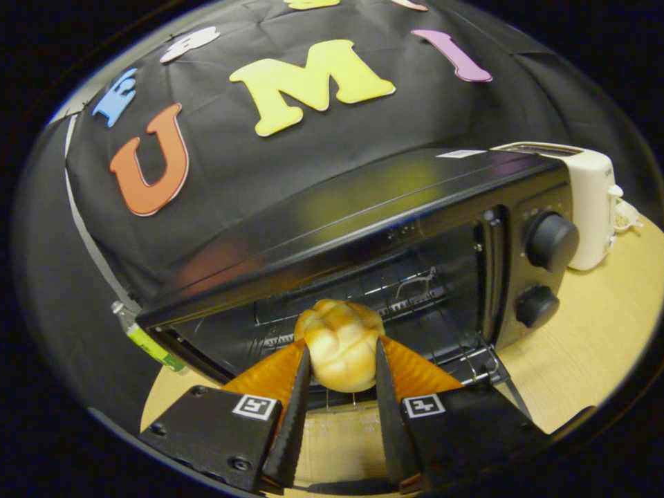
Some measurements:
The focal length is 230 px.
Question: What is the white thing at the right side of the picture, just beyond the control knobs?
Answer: It looks like a white toaster.

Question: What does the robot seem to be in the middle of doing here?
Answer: Moving a bread roll into or out of an oven

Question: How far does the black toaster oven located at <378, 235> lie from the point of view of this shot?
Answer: About 84 millimetres

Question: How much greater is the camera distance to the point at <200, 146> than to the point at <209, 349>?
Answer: About 245 millimetres

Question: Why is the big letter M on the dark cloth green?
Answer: It isn't green; the M is yellow.

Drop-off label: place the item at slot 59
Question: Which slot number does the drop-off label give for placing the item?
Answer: The label says to place it at slot 59.

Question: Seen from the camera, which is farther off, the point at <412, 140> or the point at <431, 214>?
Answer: The point at <412, 140>

